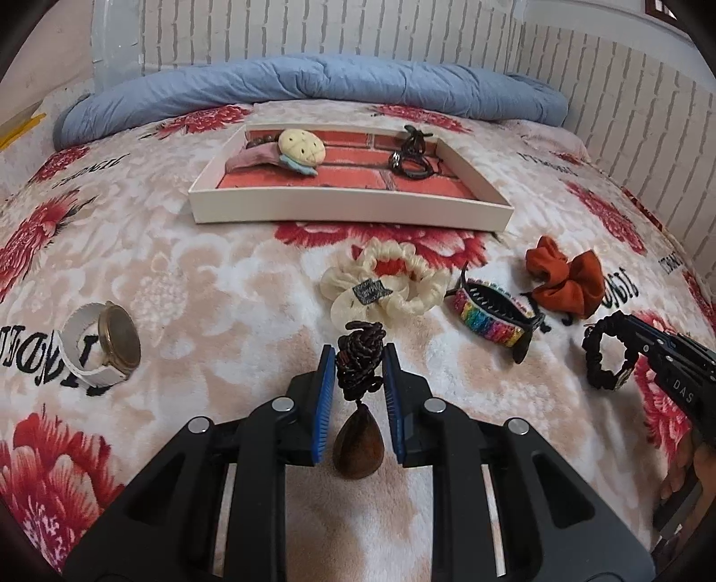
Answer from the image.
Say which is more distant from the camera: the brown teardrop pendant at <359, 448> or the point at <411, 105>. The point at <411, 105> is further.
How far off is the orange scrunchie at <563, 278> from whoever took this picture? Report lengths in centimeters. 19.5 centimeters or so.
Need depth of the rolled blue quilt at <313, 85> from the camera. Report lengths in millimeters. 641 millimeters or so.
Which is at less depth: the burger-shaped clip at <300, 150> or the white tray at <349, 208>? The white tray, I think.
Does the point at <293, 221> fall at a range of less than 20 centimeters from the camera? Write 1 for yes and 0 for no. 0
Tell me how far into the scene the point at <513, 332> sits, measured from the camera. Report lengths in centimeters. 16.5 centimeters, roughly.
